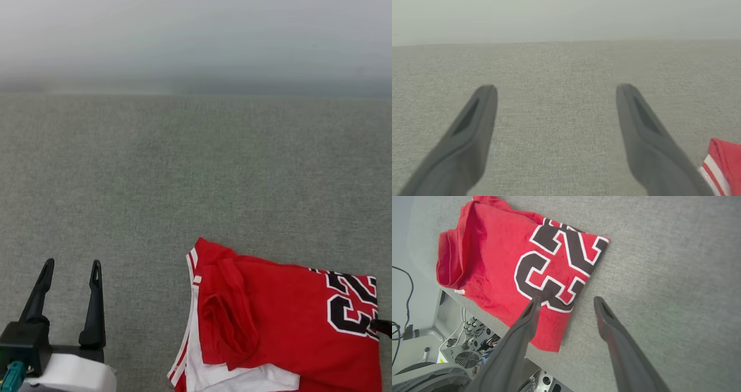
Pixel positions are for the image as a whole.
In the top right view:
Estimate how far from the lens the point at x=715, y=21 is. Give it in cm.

Depth: 65.8 centimetres.

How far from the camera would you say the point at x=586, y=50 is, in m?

The depth is 0.436 metres.

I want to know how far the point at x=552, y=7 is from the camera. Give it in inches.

About 25.5 inches from the camera.

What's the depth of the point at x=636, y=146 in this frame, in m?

That's 0.083 metres.

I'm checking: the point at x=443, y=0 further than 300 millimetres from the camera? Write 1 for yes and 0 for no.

1

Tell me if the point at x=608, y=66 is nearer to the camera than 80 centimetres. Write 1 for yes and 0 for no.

1

